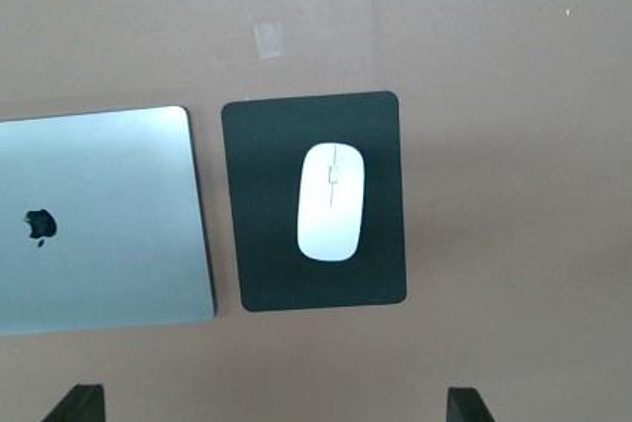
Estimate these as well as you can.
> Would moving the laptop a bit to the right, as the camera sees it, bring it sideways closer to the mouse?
yes
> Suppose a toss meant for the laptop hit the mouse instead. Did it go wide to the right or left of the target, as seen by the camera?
right
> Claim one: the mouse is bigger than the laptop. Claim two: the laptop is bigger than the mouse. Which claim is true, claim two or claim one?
claim two
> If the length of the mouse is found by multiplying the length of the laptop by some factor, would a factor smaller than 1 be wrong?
no
